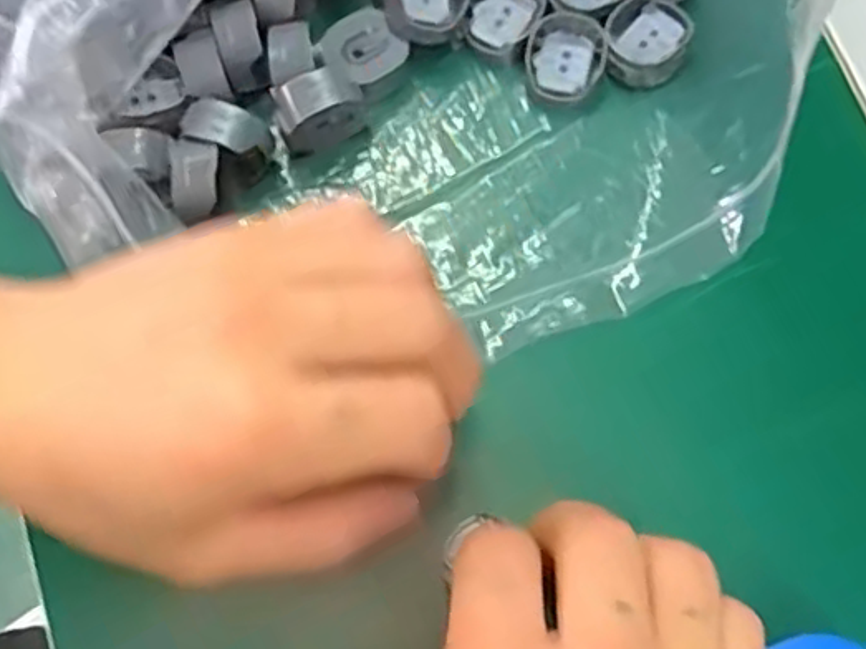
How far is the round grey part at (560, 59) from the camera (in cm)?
30.4
